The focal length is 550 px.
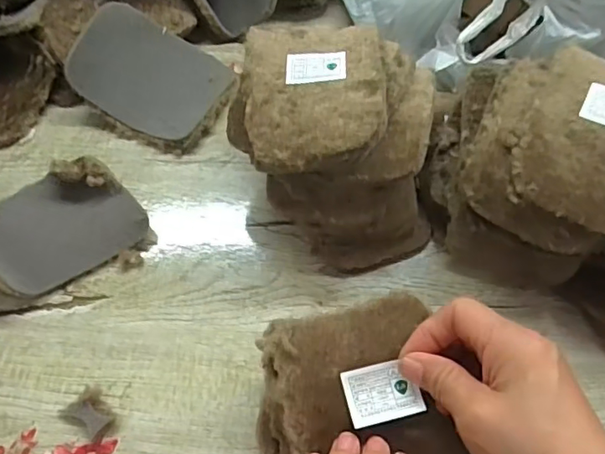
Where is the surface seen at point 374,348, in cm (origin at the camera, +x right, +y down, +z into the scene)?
(4.1, 6.9, 31.4)

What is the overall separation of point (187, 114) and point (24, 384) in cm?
24.3

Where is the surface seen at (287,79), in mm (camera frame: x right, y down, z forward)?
(-10, -99, 367)

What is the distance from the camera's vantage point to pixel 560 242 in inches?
13.12

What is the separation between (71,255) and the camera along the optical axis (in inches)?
15.52

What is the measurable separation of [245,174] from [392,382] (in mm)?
213

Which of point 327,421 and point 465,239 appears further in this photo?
point 465,239

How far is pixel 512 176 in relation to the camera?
0.34m

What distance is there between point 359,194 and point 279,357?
0.13 metres

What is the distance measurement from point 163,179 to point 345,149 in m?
0.18

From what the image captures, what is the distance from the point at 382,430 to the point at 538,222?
0.16 metres

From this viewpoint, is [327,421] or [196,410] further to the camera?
[196,410]

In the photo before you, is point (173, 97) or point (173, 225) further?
point (173, 97)

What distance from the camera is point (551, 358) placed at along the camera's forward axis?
0.822 feet

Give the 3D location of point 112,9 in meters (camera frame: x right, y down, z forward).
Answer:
(-0.157, -0.180, 0.454)

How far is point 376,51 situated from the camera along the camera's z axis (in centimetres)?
36.8

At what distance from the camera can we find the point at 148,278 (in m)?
0.40

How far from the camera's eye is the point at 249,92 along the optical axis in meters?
0.37

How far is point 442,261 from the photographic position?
401 mm

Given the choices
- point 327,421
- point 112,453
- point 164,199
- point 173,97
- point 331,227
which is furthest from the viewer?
point 173,97

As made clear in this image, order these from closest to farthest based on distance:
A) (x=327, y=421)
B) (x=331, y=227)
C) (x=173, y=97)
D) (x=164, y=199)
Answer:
(x=327, y=421)
(x=331, y=227)
(x=164, y=199)
(x=173, y=97)

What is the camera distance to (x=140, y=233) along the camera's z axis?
1.322ft

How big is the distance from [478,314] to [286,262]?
0.16 meters
